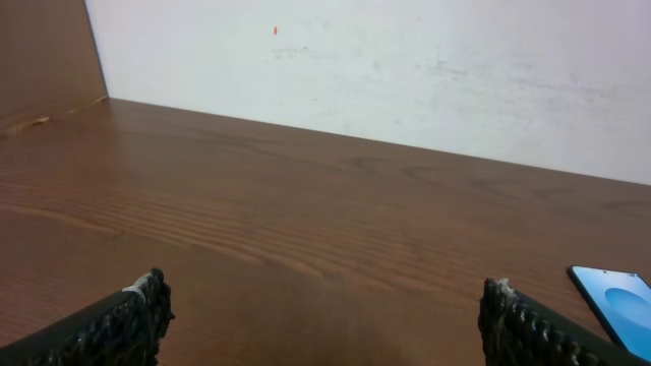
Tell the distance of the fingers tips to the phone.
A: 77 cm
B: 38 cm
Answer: B
